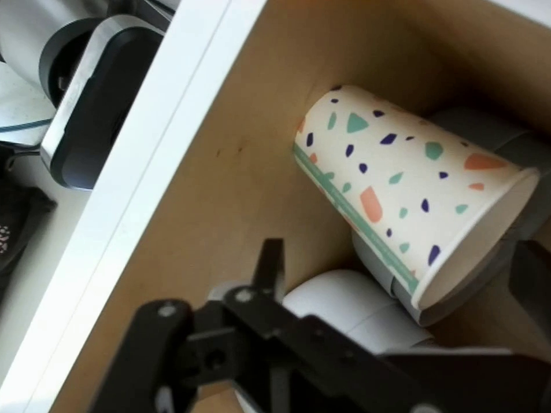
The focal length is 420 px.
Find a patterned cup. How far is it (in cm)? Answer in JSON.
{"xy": [429, 195], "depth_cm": 18.8}
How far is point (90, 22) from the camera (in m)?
0.467
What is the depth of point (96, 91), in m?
0.371
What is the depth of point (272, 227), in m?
0.296
